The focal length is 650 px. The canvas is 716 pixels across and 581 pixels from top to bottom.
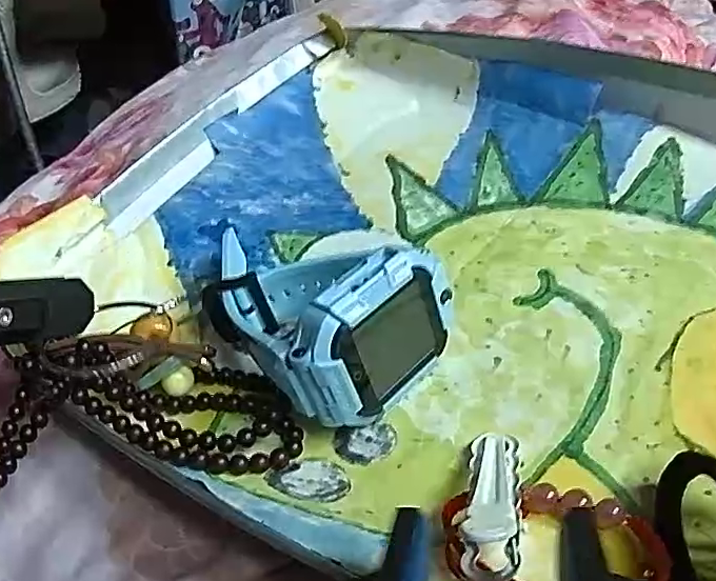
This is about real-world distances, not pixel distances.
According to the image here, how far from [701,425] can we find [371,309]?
0.321 feet

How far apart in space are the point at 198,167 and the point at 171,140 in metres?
0.02

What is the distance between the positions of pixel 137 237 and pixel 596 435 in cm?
20.7

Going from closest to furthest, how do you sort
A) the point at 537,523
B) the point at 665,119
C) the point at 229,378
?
1. the point at 537,523
2. the point at 229,378
3. the point at 665,119

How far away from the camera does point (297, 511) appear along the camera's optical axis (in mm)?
155

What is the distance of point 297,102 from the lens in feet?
1.12

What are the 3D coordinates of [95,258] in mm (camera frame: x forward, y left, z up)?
(265, 115, 16)

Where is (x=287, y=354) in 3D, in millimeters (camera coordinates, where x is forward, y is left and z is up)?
(174, 19, -17)

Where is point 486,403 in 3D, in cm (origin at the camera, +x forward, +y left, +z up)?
(18.5, -3.8, -3.3)

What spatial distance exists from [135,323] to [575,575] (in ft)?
0.53

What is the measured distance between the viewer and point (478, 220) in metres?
0.25

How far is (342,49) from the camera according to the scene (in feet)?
1.16

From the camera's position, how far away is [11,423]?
0.18 m

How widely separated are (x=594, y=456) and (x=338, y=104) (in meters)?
0.24

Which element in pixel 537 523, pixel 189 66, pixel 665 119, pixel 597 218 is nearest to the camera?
pixel 537 523

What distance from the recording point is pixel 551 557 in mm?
140

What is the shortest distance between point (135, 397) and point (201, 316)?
63 mm

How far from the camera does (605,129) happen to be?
0.27 m

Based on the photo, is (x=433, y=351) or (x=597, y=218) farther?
(x=597, y=218)

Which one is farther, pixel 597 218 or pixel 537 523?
pixel 597 218

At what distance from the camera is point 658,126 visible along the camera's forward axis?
26.4 centimetres

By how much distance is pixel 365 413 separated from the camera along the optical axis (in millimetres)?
179

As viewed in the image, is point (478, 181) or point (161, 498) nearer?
point (161, 498)
